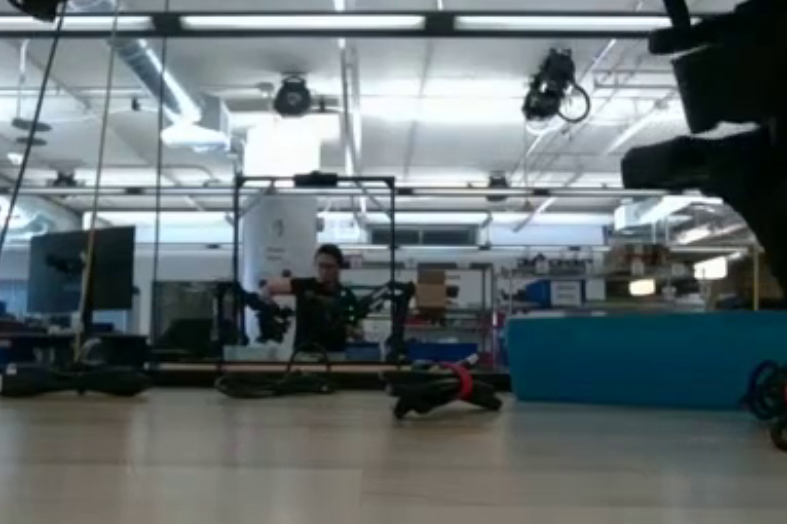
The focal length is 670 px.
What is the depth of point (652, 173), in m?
0.325
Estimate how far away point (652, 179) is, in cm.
32.6
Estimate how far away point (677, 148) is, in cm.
31.7
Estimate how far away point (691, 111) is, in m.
0.259
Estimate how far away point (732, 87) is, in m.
0.243
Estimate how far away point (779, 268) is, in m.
0.298
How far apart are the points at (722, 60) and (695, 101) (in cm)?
1.8
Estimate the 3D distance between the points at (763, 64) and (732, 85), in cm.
1.2
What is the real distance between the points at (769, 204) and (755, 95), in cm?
7.2
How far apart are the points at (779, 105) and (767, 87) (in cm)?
0.8
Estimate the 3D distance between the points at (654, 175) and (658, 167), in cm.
0.4
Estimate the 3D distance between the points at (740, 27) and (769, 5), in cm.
1.3
